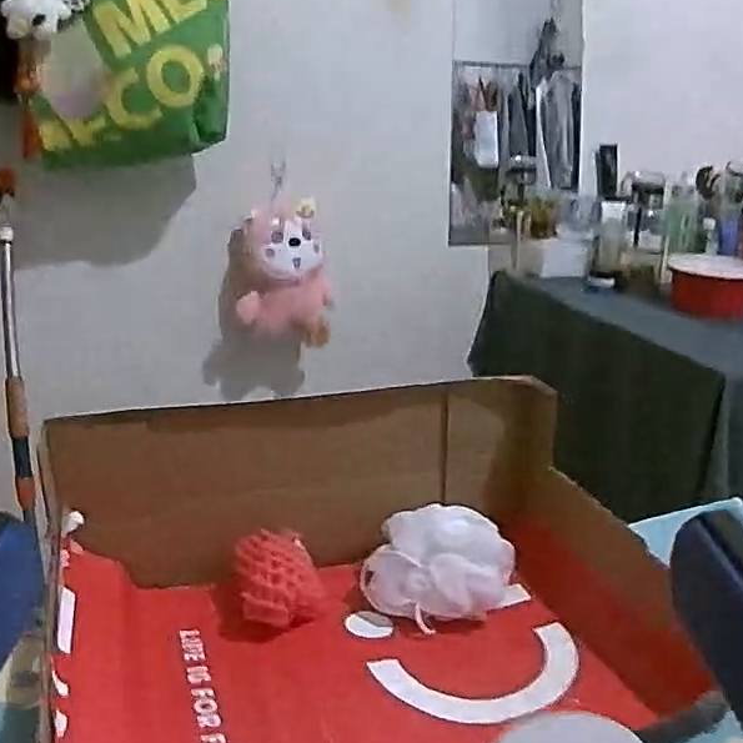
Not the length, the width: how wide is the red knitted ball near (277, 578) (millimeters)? 50 mm.
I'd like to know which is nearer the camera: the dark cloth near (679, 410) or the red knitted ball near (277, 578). The red knitted ball.
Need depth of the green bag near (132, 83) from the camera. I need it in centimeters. 104.7 cm.
